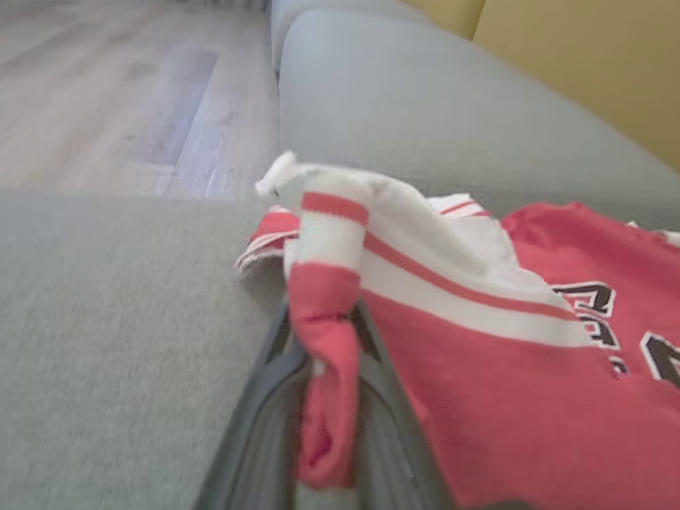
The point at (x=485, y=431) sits 127 mm from the camera.
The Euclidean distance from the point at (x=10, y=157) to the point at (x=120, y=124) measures 317 mm.
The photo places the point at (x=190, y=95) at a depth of 1489 mm.
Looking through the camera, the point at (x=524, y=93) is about 761 mm away.
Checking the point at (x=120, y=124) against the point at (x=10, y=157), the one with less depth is the point at (x=10, y=157).
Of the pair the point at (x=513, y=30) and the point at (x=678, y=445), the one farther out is the point at (x=513, y=30).
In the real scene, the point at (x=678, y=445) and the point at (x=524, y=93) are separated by 738 mm, point to point.
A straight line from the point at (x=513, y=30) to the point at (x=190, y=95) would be 1050 mm long.
